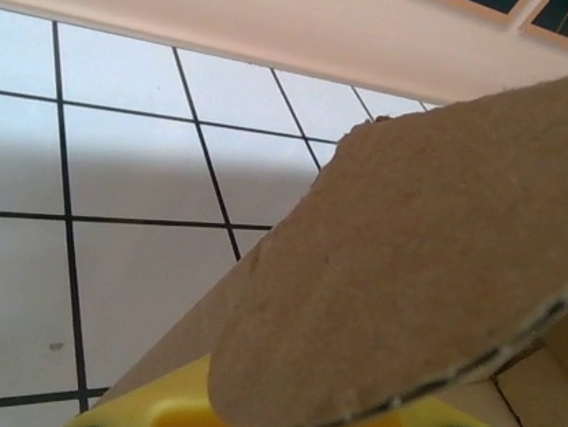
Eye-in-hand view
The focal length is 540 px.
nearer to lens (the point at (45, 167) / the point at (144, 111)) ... The point at (45, 167)
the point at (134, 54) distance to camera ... 0.426 metres
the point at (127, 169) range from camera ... 0.341 metres
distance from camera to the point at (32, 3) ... 0.409 metres
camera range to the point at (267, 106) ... 0.464 metres
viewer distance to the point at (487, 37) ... 0.633 metres
